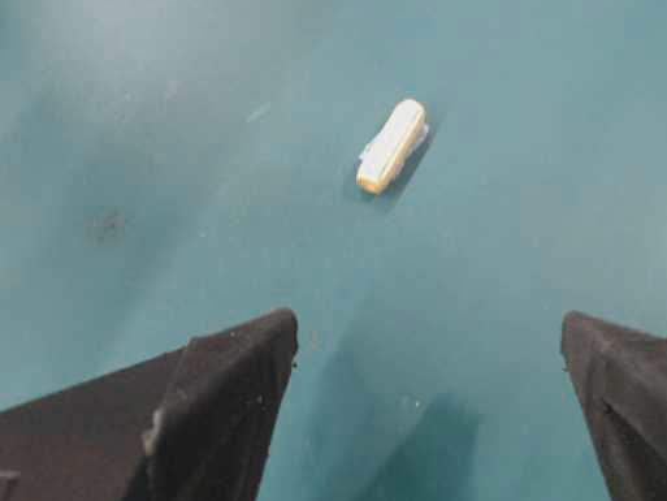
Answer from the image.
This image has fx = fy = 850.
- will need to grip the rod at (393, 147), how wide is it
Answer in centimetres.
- That'd be about 1.0 centimetres.
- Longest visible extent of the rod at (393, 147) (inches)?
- About 1.1 inches, I think.
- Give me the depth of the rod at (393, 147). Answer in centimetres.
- 21.2 centimetres.
